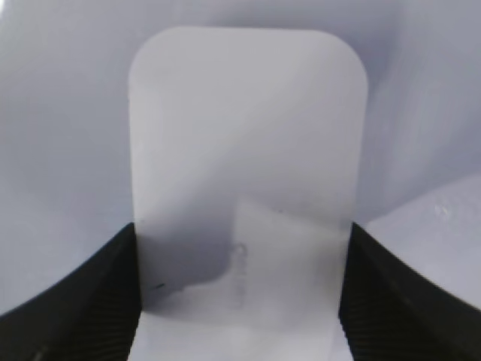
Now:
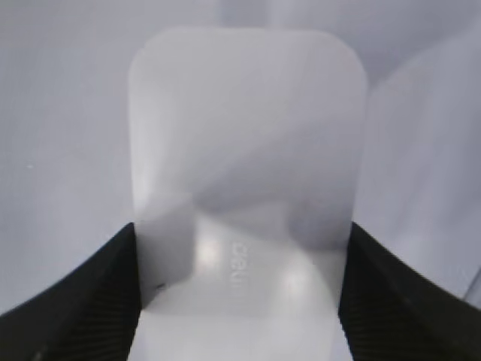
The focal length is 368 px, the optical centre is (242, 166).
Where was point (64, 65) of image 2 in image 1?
[376, 12]
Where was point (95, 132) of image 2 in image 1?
[367, 117]
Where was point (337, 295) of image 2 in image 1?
moved
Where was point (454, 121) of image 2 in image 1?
out of view
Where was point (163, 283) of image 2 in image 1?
moved
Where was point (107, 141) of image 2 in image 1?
[375, 133]
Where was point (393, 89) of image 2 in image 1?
out of view
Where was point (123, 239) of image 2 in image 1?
on the gripper
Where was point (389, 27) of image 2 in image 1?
out of view
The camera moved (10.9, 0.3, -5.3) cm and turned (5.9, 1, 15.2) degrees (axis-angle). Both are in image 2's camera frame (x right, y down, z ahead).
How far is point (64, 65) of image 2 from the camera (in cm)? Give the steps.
Same point in image 1: (376, 12)
Lens distortion: small
Without the rotation = (376, 12) rotated by (-5.9, -1, -15.2) degrees = (326, 28)
Parallax in x = 326 - 64 = 262 px
Pixels from centre = 326 - 242 = 84 px
Depth = (focal length * move right - pixels from centre * move ahead) / parallax = (368 * 10.9 - 84 * (-5.3)) / 262 = (4011.2 - (-445.2)) / 262 = 4456.4 / 262 = 17.0 cm
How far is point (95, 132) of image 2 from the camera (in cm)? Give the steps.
Same point in image 1: (367, 117)
Lens distortion: small
Without the rotation = (367, 117) rotated by (-5.9, -1, -15.2) degrees = (346, 125)
Parallax in x = 346 - 95 = 251 px
Pixels from centre = 346 - 242 = 104 px
Depth = (focal length * move right - pixels from centre * move ahead) / parallax = (368 * 10.9 - 104 * (-5.3)) / 251 = (4011.2 - (-551.2)) / 251 = 4562.4 / 251 = 18.2 cm
